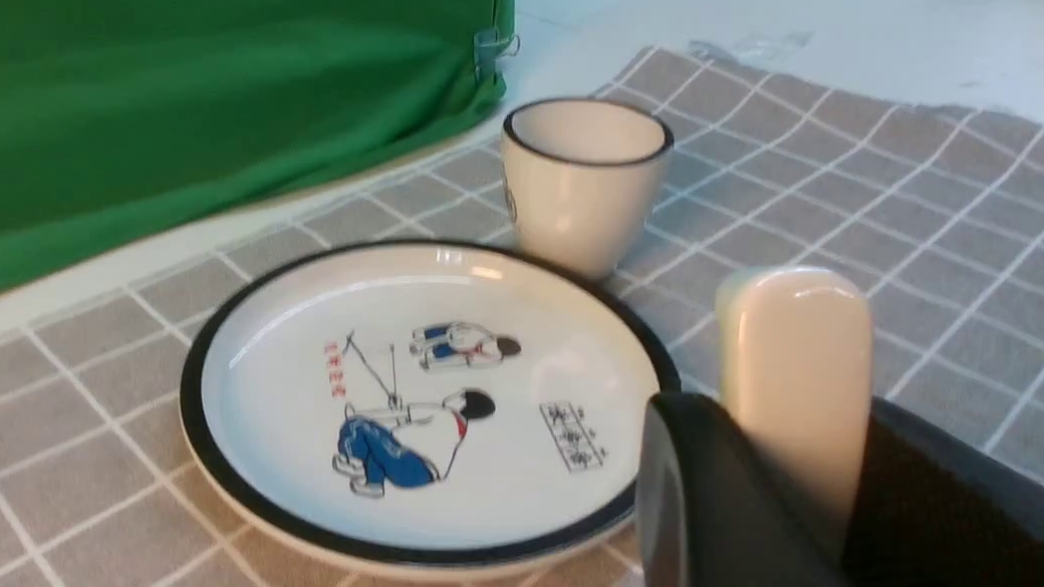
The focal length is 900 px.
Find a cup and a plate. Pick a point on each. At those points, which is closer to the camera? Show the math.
Cup: at (591, 229), depth ≈ 42.0 cm
Plate: at (422, 377), depth ≈ 37.8 cm
Compare the depths: 37.8 < 42.0
Closer to the camera: plate
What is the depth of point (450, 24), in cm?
58.1
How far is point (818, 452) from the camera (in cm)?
10.7
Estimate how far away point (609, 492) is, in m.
0.319
